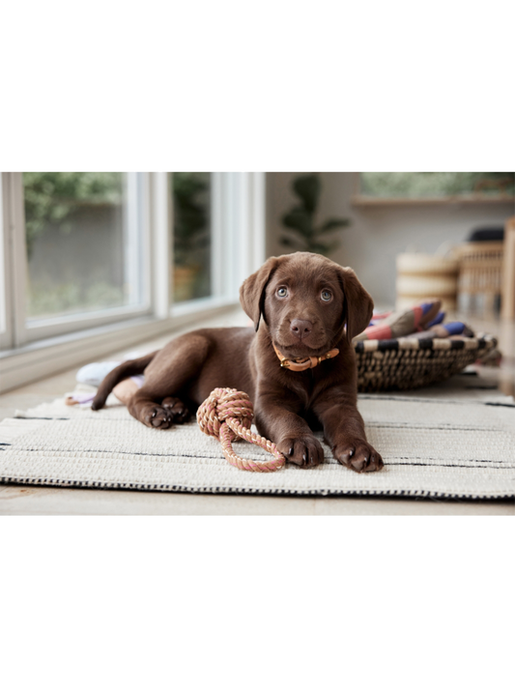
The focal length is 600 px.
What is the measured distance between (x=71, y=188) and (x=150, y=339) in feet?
4.26

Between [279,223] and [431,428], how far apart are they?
29.8 ft

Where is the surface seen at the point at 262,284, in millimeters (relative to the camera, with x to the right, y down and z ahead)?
(15, -182, 1836)

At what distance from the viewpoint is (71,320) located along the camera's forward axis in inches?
155

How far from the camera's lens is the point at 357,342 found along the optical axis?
2539 mm

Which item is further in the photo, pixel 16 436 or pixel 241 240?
pixel 241 240

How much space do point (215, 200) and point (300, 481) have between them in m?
6.71

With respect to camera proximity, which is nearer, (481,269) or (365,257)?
(481,269)

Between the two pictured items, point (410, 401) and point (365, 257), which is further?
point (365, 257)

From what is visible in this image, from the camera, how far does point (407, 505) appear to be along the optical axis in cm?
142

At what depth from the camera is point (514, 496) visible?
1430 millimetres

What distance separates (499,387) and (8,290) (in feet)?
8.25

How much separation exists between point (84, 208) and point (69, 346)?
1202mm

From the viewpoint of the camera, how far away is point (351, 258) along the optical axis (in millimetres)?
11008

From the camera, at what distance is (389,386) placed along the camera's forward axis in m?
2.73

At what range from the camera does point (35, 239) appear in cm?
353

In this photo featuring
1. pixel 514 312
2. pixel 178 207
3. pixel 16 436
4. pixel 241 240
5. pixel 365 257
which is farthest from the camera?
pixel 365 257

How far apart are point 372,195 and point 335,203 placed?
664 millimetres

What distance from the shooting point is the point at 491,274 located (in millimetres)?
8430

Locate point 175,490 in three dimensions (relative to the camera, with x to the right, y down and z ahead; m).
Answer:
(-0.20, 0.36, 1.48)

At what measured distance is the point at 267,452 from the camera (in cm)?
174

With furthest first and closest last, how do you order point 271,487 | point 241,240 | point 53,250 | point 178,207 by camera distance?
point 241,240 → point 178,207 → point 53,250 → point 271,487

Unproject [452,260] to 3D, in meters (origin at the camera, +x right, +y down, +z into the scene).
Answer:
(2.42, -1.03, 7.41)
